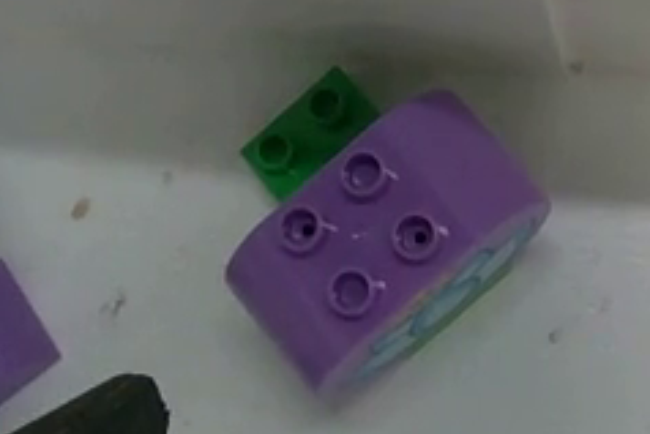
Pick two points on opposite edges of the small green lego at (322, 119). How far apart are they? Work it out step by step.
True span ~ 3.1 cm
Opposite edges: (261, 176), (358, 88)
Span in the image = sqrt((358 - 261)**2 + (176 - 88)**2) = 131 px
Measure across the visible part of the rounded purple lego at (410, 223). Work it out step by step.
True span ~ 6.0 cm
Opposite edges: (273, 342), (500, 146)
Span in the image = sqrt((500 - 273)**2 + (342 - 146)**2) = 300 px
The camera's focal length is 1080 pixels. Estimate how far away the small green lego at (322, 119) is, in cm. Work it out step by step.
Depth = focal length * true span / span in the image = 1080 * 3.1 / 131 = 25.6 cm
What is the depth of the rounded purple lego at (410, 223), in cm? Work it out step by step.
Depth = focal length * true span / span in the image = 1080 * 6.0 / 300 = 21.6 cm
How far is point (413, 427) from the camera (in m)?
0.250
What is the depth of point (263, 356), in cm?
25.8
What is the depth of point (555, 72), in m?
0.255
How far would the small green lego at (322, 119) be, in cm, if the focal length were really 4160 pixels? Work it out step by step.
Depth = focal length * true span / span in the image = 4160 * 3.1 / 131 = 98.4 cm
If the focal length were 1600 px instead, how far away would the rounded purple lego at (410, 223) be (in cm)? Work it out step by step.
Depth = focal length * true span / span in the image = 1600 * 6.0 / 300 = 32.0 cm
